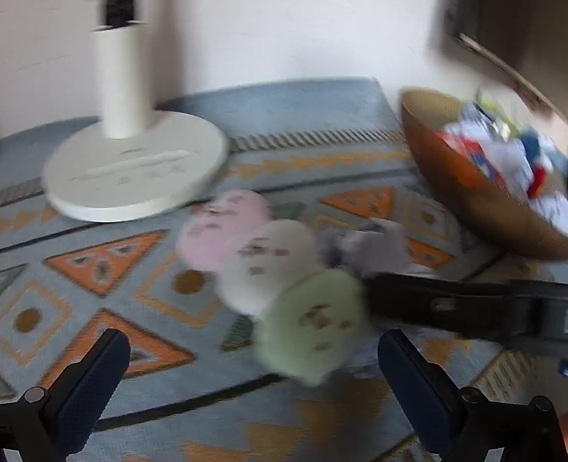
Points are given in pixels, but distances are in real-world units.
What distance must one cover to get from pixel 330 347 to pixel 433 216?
0.182m

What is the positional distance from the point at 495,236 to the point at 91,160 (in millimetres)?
336

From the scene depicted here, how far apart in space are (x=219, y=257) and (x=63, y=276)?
9.8 centimetres

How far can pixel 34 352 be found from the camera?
102 millimetres

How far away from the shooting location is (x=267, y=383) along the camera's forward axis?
0.123 m

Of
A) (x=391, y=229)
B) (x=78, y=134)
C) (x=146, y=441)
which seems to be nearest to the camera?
(x=146, y=441)

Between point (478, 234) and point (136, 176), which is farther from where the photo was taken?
point (478, 234)

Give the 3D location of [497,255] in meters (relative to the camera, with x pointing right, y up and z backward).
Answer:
(0.199, -0.020, -0.224)

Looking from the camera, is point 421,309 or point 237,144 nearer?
point 421,309

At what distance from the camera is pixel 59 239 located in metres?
0.157

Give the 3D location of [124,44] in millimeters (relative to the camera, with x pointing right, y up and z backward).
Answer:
(-117, 147, -172)

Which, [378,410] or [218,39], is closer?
[378,410]

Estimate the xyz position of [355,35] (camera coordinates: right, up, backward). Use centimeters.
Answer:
(10.2, 26.1, -33.1)

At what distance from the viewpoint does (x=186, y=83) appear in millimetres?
292

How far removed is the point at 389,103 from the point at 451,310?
431mm

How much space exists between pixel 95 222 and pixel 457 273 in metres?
0.264

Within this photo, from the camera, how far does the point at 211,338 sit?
0.135 meters

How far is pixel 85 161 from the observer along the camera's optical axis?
0.642 ft

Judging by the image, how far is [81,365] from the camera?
0.068m

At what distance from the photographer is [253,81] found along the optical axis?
327 mm

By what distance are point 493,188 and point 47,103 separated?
0.410 metres

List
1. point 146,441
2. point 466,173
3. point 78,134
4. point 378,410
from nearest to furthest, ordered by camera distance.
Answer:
point 146,441, point 378,410, point 466,173, point 78,134

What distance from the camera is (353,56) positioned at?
1.162ft
